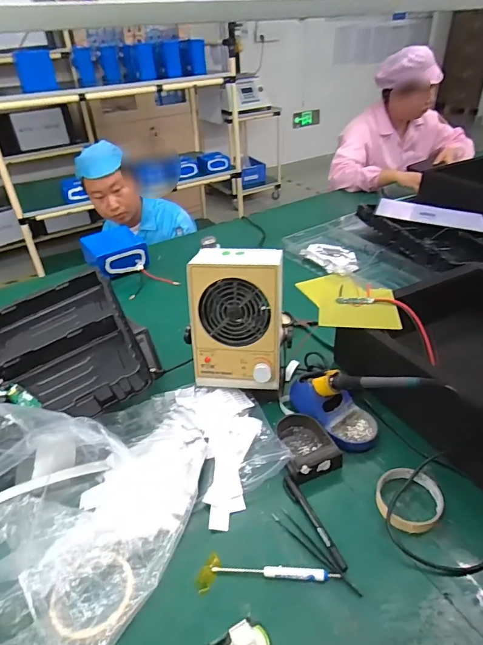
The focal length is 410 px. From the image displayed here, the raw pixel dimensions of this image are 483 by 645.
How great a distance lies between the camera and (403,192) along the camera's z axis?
1.361m

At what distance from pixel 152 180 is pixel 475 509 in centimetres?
186.3

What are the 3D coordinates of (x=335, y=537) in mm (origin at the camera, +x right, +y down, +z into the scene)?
(116, 264, 511)

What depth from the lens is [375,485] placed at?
1.844 feet

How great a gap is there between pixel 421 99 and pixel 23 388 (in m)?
1.528

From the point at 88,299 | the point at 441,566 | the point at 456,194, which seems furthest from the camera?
the point at 456,194

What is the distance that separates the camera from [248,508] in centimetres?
55.5

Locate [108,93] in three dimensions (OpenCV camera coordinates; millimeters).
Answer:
(-560, -961, 1744)

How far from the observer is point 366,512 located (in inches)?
20.90

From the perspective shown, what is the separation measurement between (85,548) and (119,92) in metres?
1.809

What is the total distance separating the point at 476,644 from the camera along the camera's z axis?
419mm

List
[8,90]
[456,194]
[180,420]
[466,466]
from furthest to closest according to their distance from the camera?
[8,90]
[456,194]
[180,420]
[466,466]

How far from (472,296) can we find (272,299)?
44.5 centimetres

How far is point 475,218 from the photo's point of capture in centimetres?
111.4

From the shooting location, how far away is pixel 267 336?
2.113 ft

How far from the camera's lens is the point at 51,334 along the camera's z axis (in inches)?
31.05

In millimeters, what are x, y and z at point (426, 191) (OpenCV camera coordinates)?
(615, -435, 1380)

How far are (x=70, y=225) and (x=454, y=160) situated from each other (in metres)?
2.080

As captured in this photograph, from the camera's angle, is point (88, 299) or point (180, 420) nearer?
point (180, 420)

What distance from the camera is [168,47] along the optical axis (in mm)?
1812

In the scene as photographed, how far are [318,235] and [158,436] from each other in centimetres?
83.0

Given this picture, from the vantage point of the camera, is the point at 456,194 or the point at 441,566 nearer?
the point at 441,566

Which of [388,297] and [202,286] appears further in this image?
[388,297]
